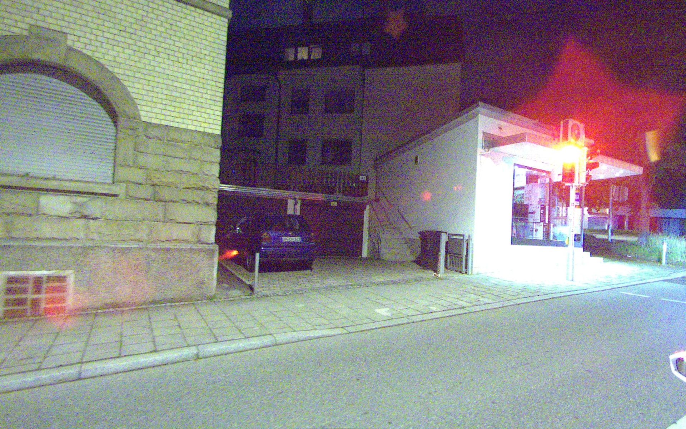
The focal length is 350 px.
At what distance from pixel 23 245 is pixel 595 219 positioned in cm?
5730

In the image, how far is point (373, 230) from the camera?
13422mm

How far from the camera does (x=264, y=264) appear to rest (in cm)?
927

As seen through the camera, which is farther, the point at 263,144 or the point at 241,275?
the point at 263,144

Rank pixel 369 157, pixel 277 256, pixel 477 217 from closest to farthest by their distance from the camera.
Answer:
1. pixel 277 256
2. pixel 477 217
3. pixel 369 157

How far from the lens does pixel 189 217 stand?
18.6ft

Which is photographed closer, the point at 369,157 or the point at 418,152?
the point at 418,152

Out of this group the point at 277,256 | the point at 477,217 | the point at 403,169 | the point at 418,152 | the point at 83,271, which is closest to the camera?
the point at 83,271

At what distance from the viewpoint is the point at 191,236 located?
5.77m

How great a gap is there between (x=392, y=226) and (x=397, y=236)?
114cm

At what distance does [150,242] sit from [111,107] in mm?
1994

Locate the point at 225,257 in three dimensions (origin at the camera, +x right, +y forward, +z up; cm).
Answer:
(-349, 1021, -113)

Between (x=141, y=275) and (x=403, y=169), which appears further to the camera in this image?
(x=403, y=169)

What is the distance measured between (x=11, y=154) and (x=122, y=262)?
1.94 meters

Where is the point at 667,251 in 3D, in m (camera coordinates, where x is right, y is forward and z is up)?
(12.02, 13.11, -1.25)

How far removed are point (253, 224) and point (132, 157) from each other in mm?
3210

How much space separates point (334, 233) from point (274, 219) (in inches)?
217

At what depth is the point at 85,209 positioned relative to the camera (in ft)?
16.2

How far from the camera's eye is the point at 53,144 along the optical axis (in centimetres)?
497

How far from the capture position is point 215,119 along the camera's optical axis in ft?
19.3

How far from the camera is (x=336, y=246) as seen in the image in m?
13.7

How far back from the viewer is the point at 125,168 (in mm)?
5211

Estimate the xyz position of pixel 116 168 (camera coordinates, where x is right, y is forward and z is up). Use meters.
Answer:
(-3.37, 5.18, 0.69)
